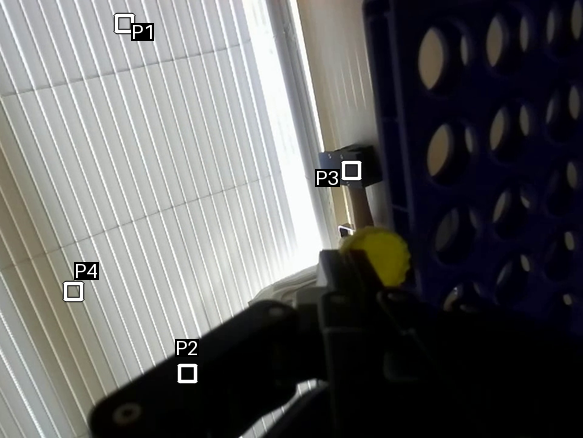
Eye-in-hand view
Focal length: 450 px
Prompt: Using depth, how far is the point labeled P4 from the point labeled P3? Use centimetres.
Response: Around 43.1 centimeters

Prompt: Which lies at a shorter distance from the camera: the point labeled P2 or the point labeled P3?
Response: The point labeled P2

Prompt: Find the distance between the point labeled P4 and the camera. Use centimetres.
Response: Around 63.1 centimeters

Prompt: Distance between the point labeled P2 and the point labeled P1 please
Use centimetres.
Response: Around 61.0 centimeters

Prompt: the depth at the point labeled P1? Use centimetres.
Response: Around 58.7 centimeters

